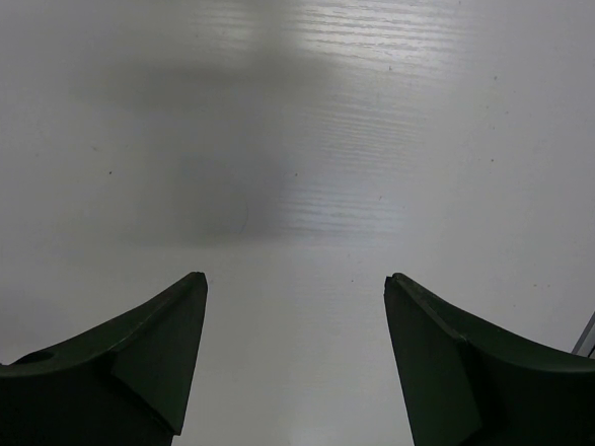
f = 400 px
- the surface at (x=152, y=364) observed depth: 9.5 cm.
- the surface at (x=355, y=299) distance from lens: 26.8 cm.
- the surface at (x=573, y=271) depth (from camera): 26.8 cm.
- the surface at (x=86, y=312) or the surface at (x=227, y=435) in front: The surface at (x=86, y=312).
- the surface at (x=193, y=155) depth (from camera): 21.4 cm.
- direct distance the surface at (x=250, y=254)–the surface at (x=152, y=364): 15.2 cm.
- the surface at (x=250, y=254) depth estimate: 24.6 cm.
